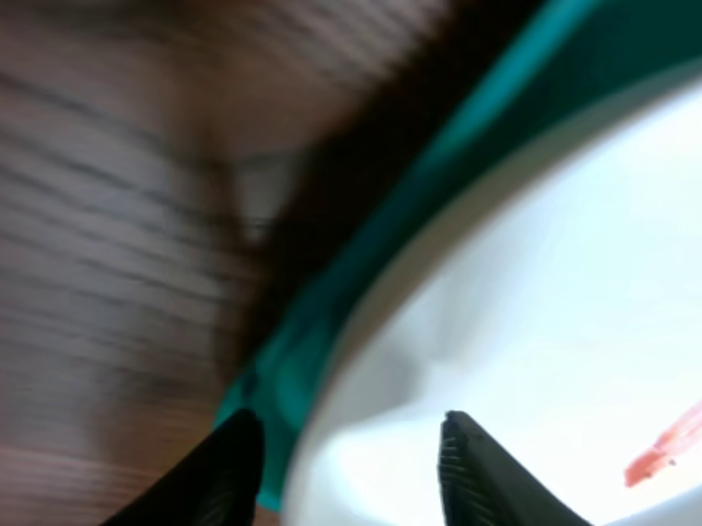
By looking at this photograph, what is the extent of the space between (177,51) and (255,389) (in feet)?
0.247

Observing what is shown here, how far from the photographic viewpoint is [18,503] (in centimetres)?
13.8

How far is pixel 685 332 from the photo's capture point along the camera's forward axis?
123mm

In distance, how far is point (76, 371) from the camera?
0.356 feet

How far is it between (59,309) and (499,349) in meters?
0.097

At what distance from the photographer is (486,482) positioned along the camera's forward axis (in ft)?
0.217

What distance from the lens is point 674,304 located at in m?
0.116

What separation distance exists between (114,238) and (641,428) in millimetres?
157

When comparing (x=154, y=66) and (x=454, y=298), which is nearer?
(x=154, y=66)

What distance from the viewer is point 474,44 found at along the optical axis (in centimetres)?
7.7

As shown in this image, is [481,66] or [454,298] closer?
[481,66]

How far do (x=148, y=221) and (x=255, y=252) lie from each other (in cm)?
2.1

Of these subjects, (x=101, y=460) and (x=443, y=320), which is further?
(x=101, y=460)

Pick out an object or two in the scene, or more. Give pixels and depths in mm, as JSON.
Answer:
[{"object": "white plate", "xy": [584, 292], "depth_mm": 107}]

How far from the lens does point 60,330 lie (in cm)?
10.0

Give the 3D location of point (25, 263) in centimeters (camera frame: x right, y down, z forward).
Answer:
(-6.1, 0.0, 8.8)

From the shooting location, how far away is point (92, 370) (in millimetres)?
109

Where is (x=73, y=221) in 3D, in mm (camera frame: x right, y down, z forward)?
(-50, -7, 85)
